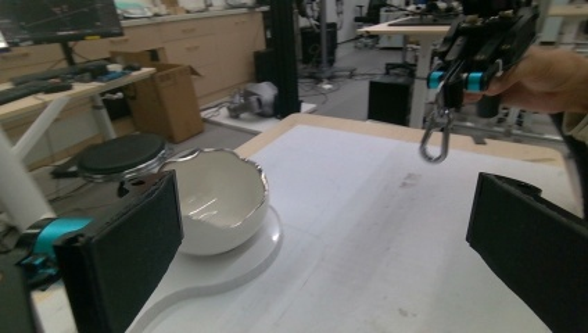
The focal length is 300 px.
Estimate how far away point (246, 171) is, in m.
0.38
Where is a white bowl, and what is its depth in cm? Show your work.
Position in the image: (222, 201)
Edges: (210, 148), (229, 251)
Size in pixels = √((229 − 210)² + (251 − 148)²) = 105 px
Physical size ≈ 12.9 cm
Depth = focal length × physical size ÷ size in pixels = 300 × 12.9 ÷ 105 = 36.9 cm
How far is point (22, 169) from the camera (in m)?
0.20
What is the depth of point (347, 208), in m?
0.43
